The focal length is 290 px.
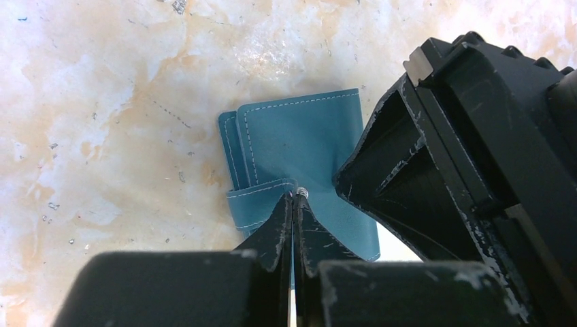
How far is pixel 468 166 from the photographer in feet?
0.252

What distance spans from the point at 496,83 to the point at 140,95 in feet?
0.476

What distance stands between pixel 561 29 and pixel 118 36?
0.310m

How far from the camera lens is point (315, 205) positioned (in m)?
0.165

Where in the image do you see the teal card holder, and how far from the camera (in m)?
(299, 146), 0.158 m

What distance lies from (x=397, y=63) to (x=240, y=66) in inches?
3.92

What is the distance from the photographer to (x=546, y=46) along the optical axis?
226 mm

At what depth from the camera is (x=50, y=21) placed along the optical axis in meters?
0.130

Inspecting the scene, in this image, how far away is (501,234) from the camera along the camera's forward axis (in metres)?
0.072

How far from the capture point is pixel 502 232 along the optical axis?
72mm

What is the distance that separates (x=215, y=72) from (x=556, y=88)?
137mm

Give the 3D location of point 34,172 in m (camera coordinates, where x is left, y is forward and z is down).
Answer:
(0.119, 0.134, 0.004)

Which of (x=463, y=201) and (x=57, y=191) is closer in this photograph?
(x=463, y=201)

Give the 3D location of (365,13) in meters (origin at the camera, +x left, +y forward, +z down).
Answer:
(-0.043, 0.176, -0.090)

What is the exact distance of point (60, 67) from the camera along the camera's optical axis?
133 mm

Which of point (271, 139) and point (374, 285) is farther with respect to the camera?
point (271, 139)

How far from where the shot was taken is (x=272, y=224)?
10.2 centimetres

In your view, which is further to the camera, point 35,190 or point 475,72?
point 35,190
